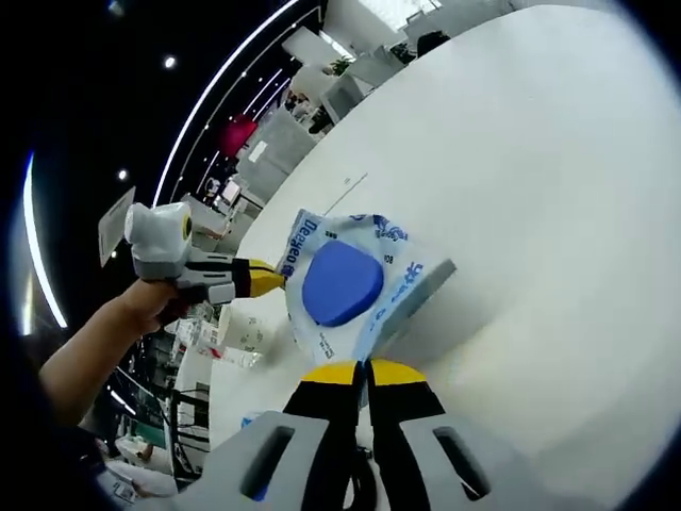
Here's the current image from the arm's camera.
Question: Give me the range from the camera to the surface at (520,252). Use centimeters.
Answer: 14.2 cm.

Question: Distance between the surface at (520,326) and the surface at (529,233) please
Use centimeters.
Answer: 7.5 cm.

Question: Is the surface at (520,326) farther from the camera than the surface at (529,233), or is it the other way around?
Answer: The surface at (529,233).

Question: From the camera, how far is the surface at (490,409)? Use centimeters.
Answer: 10.6 cm.

